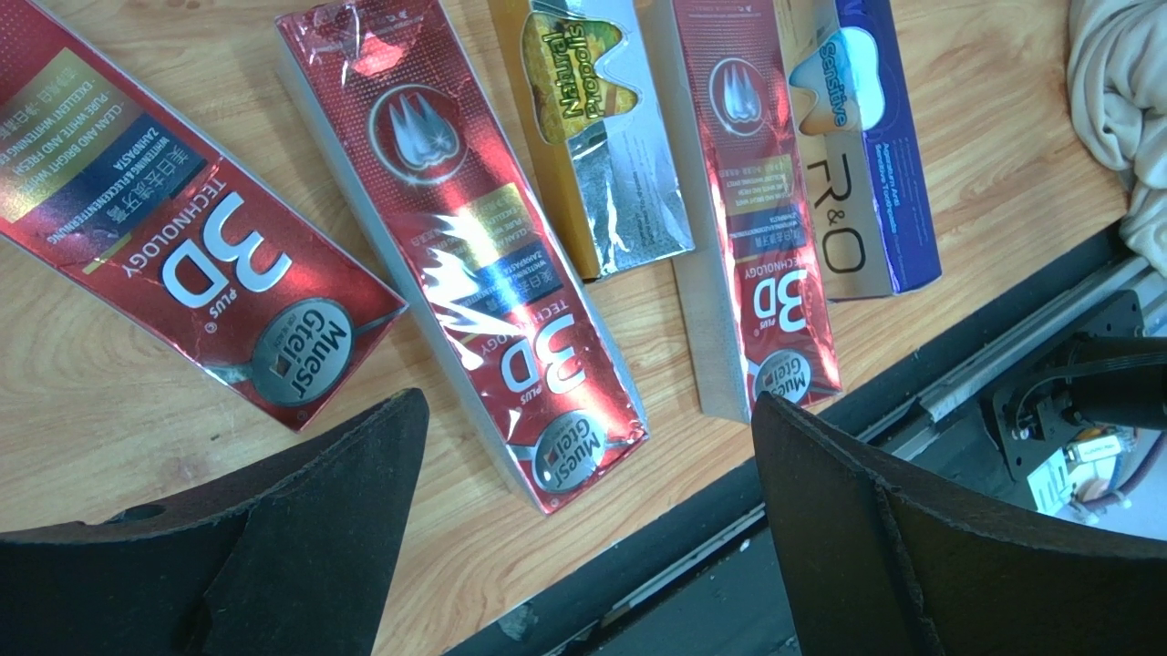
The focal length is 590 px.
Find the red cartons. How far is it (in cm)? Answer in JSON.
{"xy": [466, 260], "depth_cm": 21.4}
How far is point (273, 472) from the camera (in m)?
0.092
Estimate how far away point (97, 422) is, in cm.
19.8
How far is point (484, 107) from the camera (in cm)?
21.5
